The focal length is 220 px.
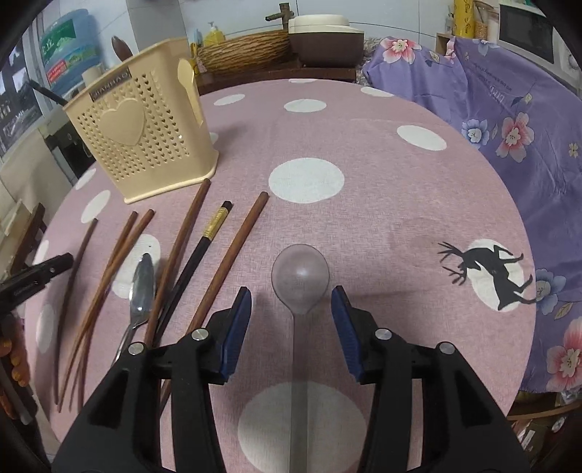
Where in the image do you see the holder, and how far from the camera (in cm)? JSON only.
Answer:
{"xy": [145, 134], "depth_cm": 16.8}

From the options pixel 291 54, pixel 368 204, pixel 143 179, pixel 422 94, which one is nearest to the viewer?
pixel 368 204

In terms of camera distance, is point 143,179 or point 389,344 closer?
point 389,344

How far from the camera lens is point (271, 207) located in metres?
0.19

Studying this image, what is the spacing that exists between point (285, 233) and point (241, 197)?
62 mm

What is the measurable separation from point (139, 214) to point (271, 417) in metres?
0.23

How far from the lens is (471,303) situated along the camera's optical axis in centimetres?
11.4

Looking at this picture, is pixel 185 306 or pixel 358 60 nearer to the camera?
pixel 185 306

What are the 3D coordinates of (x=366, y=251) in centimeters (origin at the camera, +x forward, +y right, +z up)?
(15.3, 5.3, -1.1)

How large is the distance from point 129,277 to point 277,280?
0.454 ft

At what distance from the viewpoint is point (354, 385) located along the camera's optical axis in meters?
0.10

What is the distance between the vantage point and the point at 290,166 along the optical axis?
0.731 ft

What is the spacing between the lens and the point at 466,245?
141 mm

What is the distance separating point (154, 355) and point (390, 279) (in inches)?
5.53

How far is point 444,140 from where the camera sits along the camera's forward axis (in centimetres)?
23.8

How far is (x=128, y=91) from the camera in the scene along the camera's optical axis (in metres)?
0.13

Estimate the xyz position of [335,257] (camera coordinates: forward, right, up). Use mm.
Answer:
(153, 30, -16)

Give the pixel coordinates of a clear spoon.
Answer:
(301, 278)

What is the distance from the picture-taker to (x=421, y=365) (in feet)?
0.20
